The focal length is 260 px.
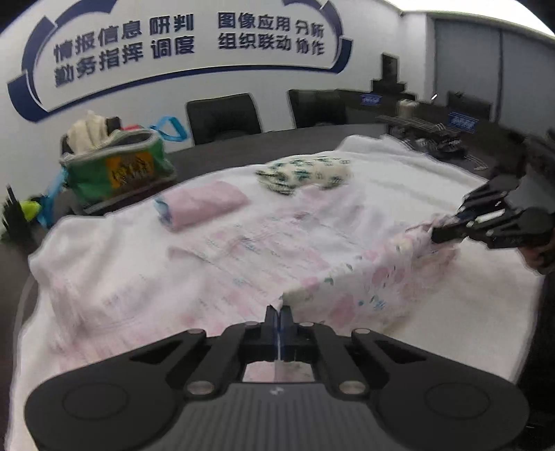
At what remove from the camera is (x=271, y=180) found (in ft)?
1.682

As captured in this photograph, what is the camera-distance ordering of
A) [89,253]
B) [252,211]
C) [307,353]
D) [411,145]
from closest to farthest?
[307,353]
[89,253]
[252,211]
[411,145]

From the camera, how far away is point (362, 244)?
368mm

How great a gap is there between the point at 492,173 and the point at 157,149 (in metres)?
1.096

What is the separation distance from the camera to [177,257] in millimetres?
357

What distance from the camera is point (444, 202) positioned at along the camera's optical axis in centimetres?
48.0

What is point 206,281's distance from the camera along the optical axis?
31.7cm

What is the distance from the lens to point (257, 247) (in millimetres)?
372

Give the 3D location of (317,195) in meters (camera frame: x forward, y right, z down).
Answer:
(0.497, 0.079, -0.110)

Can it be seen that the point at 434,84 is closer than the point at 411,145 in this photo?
No

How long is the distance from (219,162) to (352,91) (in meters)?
2.875

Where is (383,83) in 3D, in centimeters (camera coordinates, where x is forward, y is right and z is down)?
(253.1, 133.0, -210.3)

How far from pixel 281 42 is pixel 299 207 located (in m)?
2.851

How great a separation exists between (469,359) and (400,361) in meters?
0.217

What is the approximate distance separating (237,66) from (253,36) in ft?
1.376

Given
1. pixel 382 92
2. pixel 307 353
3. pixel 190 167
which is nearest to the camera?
pixel 307 353

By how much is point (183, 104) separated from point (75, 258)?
7.777 feet

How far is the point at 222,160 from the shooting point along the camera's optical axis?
2.438ft

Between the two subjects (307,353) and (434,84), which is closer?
(307,353)

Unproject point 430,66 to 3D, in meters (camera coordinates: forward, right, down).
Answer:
(2.762, 2.446, -2.949)

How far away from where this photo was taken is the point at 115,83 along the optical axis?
1623mm

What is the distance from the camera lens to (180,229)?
0.416 metres

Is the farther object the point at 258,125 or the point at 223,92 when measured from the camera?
the point at 223,92
